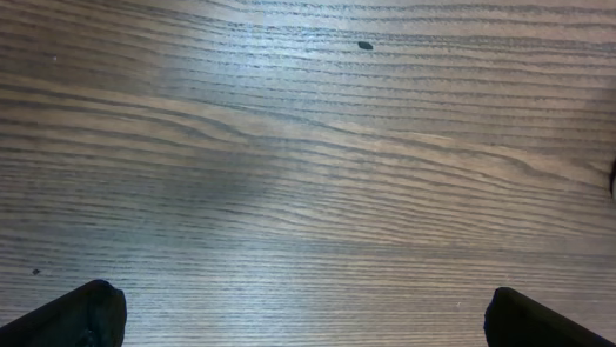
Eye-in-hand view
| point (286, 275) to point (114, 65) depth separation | 6.2 cm. |
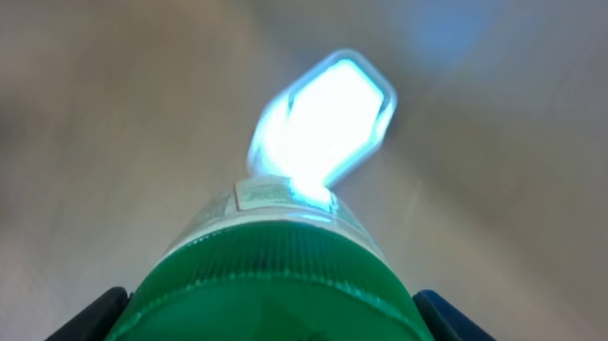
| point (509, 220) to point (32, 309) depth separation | 9.7 cm. |
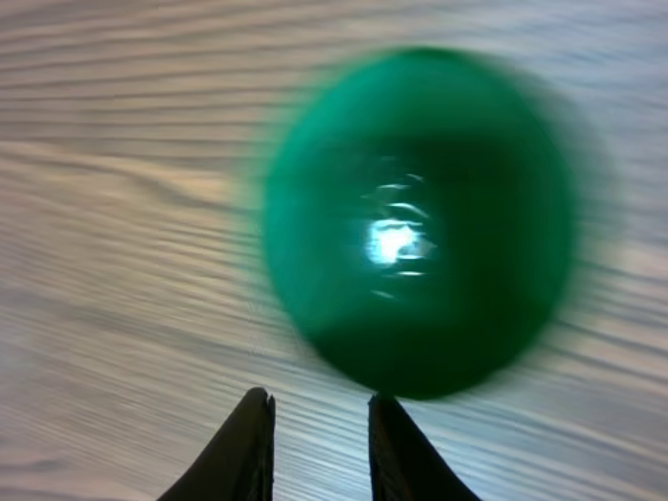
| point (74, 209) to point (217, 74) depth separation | 3.1 cm. |
